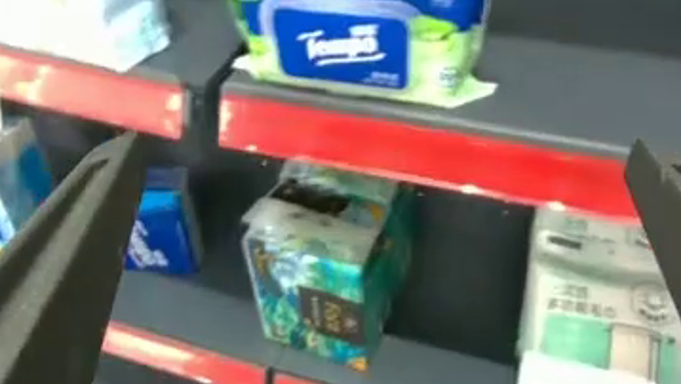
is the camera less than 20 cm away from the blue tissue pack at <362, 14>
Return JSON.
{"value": false}

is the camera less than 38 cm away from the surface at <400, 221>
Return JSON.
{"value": false}

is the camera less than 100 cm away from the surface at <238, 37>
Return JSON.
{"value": true}

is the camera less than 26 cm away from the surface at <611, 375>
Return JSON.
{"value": false}

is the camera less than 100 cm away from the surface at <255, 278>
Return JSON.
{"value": true}

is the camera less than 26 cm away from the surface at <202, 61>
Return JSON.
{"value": false}

